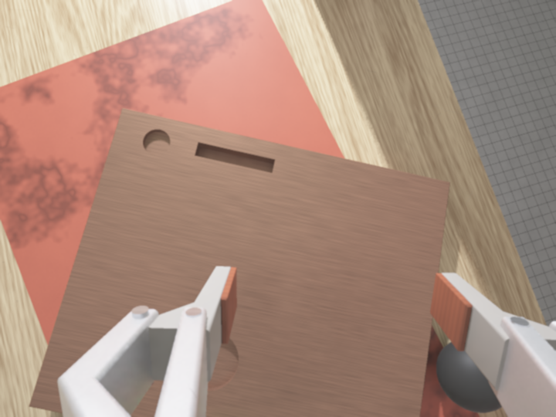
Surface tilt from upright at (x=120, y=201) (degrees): 90
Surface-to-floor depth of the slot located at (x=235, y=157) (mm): 9
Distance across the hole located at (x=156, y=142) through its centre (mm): 15
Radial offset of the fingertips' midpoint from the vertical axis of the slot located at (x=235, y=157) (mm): 82
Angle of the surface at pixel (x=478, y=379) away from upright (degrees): 66
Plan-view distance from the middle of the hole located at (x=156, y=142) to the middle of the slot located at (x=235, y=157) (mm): 45
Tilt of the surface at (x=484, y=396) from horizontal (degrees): 25
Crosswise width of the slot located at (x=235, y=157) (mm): 8
